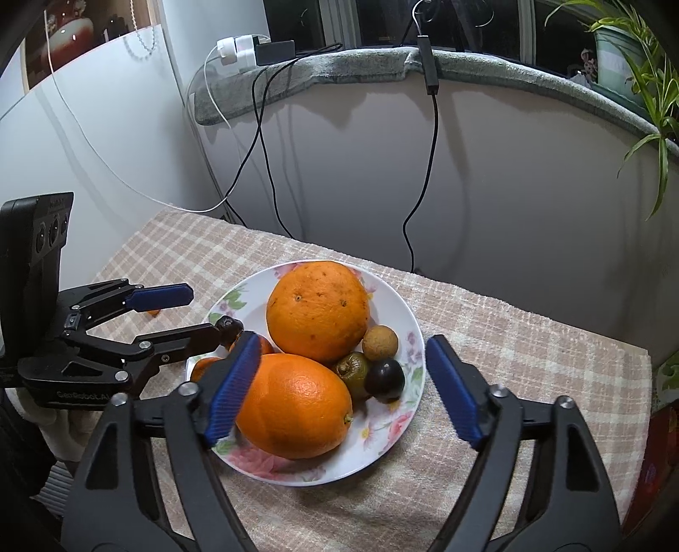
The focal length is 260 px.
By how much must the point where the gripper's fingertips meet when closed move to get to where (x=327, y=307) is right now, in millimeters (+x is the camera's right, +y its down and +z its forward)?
(-9, -13, 28)

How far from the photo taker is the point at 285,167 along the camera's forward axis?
1.394ft

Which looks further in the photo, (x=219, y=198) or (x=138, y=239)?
(x=219, y=198)

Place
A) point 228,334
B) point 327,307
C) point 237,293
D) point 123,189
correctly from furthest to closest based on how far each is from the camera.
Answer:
point 123,189 → point 237,293 → point 228,334 → point 327,307

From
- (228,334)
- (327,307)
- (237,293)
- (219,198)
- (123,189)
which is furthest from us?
(219,198)

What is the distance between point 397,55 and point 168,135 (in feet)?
1.502

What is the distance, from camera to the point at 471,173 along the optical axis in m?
0.279

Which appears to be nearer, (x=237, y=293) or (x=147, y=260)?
(x=237, y=293)

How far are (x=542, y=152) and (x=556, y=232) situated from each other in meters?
0.115

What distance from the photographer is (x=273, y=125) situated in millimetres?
365

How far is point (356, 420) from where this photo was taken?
0.487 feet

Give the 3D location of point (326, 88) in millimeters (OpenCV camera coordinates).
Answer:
(-19, -235, 282)

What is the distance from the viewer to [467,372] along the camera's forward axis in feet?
0.272

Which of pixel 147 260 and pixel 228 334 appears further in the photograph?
pixel 147 260

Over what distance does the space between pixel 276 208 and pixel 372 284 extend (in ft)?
1.232

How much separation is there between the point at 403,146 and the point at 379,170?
0.183 feet

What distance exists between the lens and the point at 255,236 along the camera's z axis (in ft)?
1.042

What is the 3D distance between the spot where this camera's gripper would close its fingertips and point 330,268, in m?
0.059

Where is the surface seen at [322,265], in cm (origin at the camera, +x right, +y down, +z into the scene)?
(-1.3, -0.2, 17.8)

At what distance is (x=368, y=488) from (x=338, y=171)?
0.387 meters

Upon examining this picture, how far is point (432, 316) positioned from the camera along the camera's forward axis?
0.691ft

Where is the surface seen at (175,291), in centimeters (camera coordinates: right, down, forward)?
(-13.3, 1.9, 17.9)

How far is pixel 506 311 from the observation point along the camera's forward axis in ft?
0.658

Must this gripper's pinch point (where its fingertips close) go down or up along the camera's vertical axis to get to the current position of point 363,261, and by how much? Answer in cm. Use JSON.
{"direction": "up", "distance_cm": 4.3}

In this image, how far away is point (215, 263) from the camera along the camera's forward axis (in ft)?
0.959

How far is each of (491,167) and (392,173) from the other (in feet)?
0.442

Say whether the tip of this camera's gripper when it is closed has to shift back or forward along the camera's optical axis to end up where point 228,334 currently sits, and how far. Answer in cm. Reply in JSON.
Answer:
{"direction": "forward", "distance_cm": 5.2}
